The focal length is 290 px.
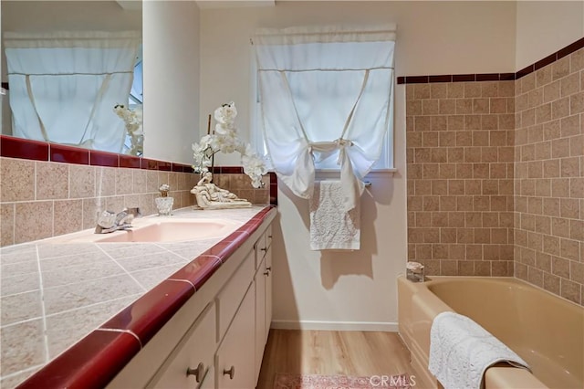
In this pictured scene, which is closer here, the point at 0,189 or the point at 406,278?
the point at 0,189

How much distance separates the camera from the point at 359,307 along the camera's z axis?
2.05 meters

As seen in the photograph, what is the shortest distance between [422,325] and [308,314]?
0.87 m

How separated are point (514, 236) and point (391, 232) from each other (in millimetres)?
805

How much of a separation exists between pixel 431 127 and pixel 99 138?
1.92 meters

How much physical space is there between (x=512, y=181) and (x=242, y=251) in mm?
1969

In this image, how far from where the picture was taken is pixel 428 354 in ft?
4.43

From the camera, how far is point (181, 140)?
1.84m

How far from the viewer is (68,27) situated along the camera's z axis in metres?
0.96

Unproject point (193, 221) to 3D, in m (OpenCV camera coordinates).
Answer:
(-0.43, 0.12, 1.26)

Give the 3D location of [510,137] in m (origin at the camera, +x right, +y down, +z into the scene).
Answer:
(1.47, -0.38, 1.94)

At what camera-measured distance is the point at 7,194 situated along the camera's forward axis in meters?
0.74

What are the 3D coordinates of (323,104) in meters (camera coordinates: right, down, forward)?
(0.22, -0.62, 2.00)

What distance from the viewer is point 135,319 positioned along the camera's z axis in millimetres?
352

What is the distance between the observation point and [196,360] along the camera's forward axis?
0.58 meters

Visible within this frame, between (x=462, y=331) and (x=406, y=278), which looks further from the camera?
(x=406, y=278)

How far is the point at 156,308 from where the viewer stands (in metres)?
0.38

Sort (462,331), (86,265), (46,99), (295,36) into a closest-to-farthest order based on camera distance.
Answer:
1. (86,265)
2. (46,99)
3. (462,331)
4. (295,36)

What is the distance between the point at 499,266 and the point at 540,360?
58 centimetres

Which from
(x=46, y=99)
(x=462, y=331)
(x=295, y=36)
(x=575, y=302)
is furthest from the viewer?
(x=295, y=36)

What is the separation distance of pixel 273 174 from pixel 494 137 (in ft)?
5.00

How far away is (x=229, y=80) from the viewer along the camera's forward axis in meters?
2.11

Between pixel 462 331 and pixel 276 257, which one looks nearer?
pixel 462 331
